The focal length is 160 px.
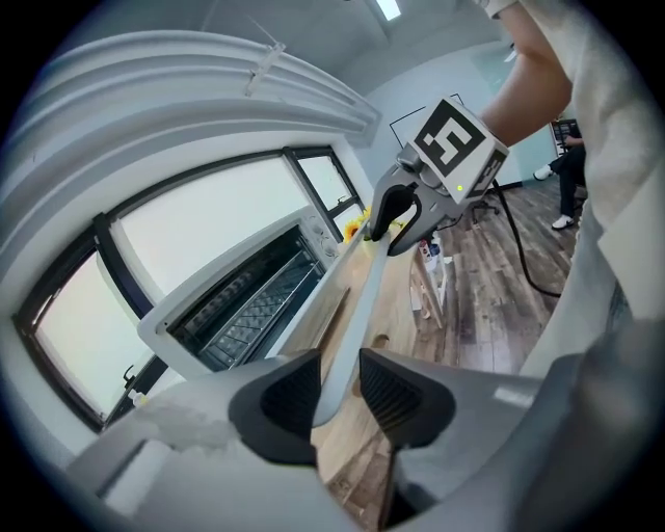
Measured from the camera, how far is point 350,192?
216.6cm

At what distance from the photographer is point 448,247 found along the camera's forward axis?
1507 mm

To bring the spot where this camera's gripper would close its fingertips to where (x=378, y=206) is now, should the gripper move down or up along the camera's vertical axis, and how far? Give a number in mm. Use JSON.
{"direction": "up", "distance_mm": 145}

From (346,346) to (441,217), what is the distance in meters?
0.17

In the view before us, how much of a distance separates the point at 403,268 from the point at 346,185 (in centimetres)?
209.3

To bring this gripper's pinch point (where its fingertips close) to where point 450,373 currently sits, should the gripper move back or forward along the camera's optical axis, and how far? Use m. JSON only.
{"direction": "back", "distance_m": 0.058}

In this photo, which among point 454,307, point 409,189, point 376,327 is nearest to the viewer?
point 409,189

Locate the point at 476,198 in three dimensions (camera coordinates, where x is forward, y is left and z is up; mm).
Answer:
(120, -141, 73)

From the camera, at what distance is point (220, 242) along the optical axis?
3.047 ft

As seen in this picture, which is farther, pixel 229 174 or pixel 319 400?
pixel 229 174

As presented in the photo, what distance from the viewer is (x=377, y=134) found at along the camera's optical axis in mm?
2102

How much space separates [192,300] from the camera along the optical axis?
159 millimetres

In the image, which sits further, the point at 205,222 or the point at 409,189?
the point at 205,222

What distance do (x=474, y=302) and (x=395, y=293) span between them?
0.99 metres

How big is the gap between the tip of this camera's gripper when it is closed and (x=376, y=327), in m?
0.22

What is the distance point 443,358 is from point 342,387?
100.8 cm

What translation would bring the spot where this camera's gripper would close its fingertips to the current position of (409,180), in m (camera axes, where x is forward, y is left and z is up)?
(0.055, -0.080, 0.163)

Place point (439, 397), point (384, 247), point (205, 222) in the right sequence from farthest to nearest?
point (205, 222) → point (384, 247) → point (439, 397)

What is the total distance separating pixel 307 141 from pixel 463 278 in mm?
2075

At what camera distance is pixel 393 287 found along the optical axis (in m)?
0.38

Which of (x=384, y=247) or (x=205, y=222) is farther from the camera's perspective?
(x=205, y=222)

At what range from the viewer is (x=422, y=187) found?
0.515ft

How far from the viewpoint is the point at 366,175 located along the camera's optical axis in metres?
2.00

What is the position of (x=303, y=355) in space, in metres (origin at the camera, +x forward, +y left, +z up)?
(0.085, 0.019, -0.050)

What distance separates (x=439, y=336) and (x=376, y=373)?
1.09 meters

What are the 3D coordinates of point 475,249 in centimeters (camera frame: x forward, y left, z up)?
(123.8, -135.5, 20.5)

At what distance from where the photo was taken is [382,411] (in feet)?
0.23
